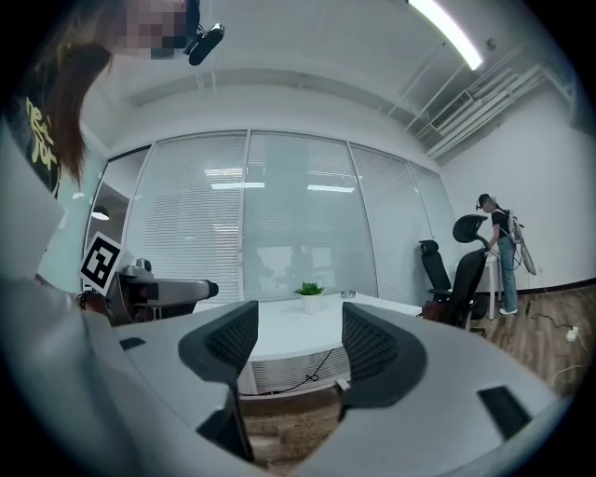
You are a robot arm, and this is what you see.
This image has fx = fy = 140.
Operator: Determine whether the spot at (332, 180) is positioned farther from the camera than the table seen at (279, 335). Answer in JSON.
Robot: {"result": true}
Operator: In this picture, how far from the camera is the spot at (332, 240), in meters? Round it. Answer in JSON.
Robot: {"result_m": 1.10}
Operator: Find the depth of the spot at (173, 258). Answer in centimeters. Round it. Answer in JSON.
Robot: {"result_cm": 82}
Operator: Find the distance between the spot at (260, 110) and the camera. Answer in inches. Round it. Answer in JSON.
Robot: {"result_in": 51}
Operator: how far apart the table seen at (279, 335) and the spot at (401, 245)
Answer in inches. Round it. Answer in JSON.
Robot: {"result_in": 57}
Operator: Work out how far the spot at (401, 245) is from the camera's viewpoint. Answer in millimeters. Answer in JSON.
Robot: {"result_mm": 1280}
